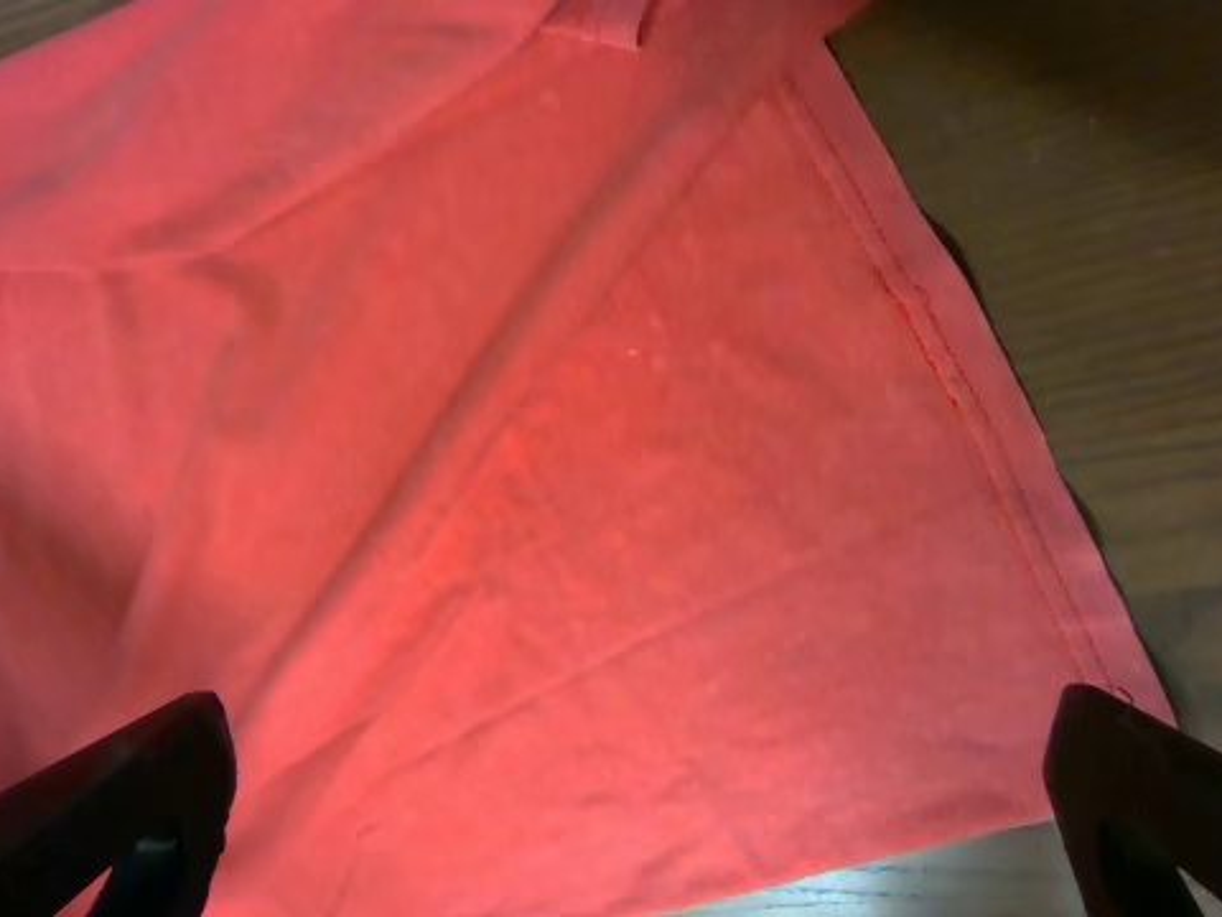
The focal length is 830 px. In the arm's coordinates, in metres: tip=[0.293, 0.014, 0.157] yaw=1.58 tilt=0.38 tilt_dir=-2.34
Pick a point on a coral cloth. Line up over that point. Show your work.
Coral cloth: at (423, 396)
Spot straight below the gripper: (787, 484)
Gap right in the picture ≈ -0.126 m
Gap up in the picture ≈ 0.022 m
Picture right, in the arm's axes = (cos(yaw), sin(yaw)) = (cos(1.58), sin(1.58)) = (-0.009, 1.000)
Picture up, in the arm's axes = (-sin(yaw), cos(yaw)) = (-1.000, -0.009)
Move = gap right · picture right + gap up · picture up = -0.126 · (-0.009, 1.000) + 0.022 · (-1.000, -0.009) = (-0.021, -0.126) m
Goal = tip + move = (0.293, 0.014) + (-0.021, -0.126) = (0.272, -0.112) m
Distance to move = √((-0.021)² + (-0.126)²) = 0.128 m
Lined up before the move (within 0.02 m)? 0.128 ≥ 0.02, so no
